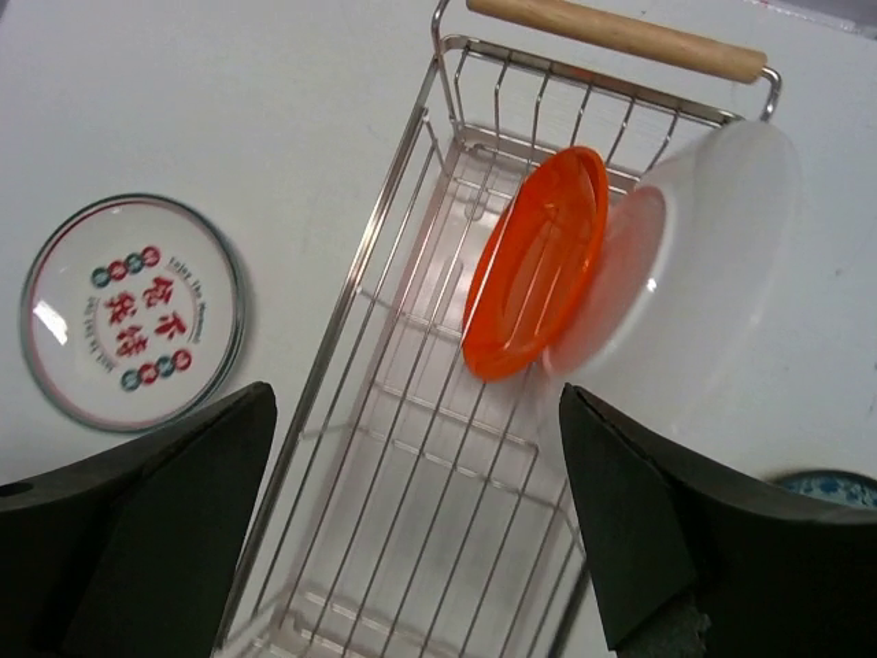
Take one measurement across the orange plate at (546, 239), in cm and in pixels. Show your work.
True size: about 14.0 cm
Edges: (484, 377), (591, 150)
Size in the image = sqrt((591 - 484)^2 + (377 - 150)^2) = 251 px
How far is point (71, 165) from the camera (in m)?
0.49
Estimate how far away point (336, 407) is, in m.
0.44
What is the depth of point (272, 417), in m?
0.15
